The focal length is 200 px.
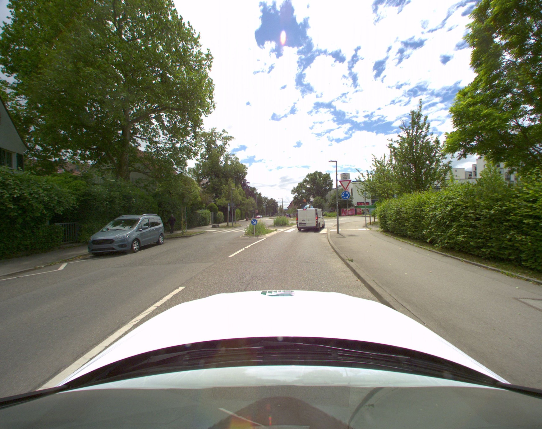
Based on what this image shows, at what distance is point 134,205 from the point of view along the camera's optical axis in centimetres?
1407

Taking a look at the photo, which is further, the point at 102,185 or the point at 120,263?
the point at 102,185

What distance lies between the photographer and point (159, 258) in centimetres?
761

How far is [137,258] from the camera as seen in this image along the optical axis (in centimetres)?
787

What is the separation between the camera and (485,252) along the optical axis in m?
5.32

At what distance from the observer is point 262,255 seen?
296 inches

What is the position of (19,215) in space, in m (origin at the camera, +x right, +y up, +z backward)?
(-9.39, -0.08, -7.45)

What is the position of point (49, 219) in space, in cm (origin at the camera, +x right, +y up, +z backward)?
(-965, -27, -868)

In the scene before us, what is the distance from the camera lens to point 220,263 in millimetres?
6400

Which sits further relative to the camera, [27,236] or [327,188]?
[327,188]

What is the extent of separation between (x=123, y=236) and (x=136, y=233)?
0.63 metres

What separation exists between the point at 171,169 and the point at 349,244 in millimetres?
23021

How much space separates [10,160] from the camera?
50.2 ft

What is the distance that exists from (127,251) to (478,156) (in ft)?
44.0

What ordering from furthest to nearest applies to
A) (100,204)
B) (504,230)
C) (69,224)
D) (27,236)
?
1. (100,204)
2. (69,224)
3. (27,236)
4. (504,230)

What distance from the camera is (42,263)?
24.8 ft

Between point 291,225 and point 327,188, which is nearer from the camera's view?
point 291,225

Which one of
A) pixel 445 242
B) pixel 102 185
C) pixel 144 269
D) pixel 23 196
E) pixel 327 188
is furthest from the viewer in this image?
pixel 327 188

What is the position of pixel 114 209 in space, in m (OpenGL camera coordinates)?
(-9.90, 0.23, -12.55)

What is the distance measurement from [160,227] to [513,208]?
1397cm

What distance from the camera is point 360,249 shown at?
786 cm

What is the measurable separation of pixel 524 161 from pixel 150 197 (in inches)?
810

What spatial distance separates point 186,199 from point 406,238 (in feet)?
50.3
